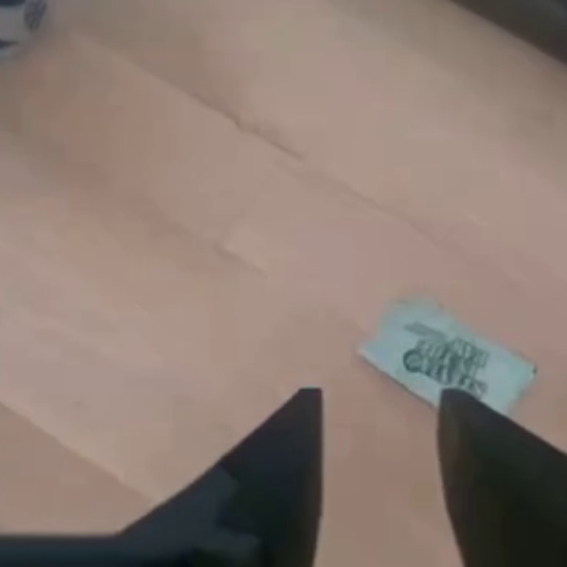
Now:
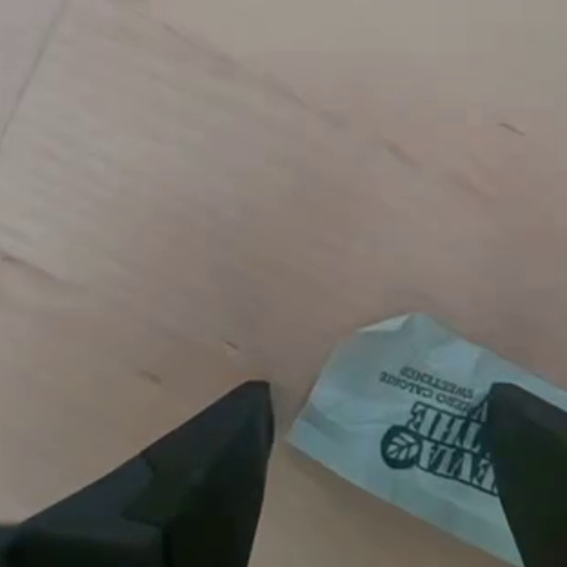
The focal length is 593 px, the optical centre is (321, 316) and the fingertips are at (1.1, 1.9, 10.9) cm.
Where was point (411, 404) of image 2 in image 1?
[418, 340]
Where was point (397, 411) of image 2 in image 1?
[411, 343]
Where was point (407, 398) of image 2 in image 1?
[416, 337]
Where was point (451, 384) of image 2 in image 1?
[438, 331]
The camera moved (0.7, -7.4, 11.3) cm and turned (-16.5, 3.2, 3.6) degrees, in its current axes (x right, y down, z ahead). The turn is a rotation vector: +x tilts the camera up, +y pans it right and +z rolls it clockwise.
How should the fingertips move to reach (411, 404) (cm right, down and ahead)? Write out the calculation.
In image 1: (418, 340)
Lens distortion: small
With the camera's turn undone = (418, 340) rotated by (16.5, -3.2, -3.6) degrees = (382, 161)
Disparity in y = 161 − 404 = -243 px
Pixels from centre = 161 − 316 = -155 px
Depth = (focal length × move down − pixels from centre × move ahead) / disparity = (593 × (-7.4) − (-155) × 11.3) / (-243) = (-4388.2 − (-1751.5)) / (-243) = -2636.7 / (-243) = 10.9 cm
Right of the camera = (x − centre x) × depth / focal length = (411 − 321) × 10.9 / 593 = 1.7 cm
Down from the camera = (y − centre y) × depth / focal length = (404 − 316) × 10.9 / 593 = 1.6 cm
Offset = (right, down, depth) − fingertips = (1.7, 1.6, 10.9) − (1.1, 1.9, 10.9) = (0.6, -0.3, 0.0) cm
Between the fingers? yes
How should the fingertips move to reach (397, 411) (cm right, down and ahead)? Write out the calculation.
In image 1: (411, 343)
Lens distortion: small
With the camera's turn undone = (411, 343) rotated by (16.5, -3.2, -3.6) degrees = (375, 165)
Disparity in y = 165 − 411 = -246 px
Pixels from centre = 165 − 316 = -151 px
Depth = (focal length × move down − pixels from centre × move ahead) / disparity = (593 × (-7.4) − (-151) × 11.3) / (-246) = (-4388.2 − (-1706.3)) / (-246) = -2681.9 / (-246) = 10.9 cm
Right of the camera = (x − centre x) × depth / focal length = (397 − 321) × 10.9 / 593 = 1.4 cm
Down from the camera = (y − centre y) × depth / focal length = (411 − 316) × 10.9 / 593 = 1.7 cm
Offset = (right, down, depth) − fingertips = (1.4, 1.7, 10.9) − (1.1, 1.9, 10.9) = (0.3, -0.2, 0.0) cm
Between the fingers? yes
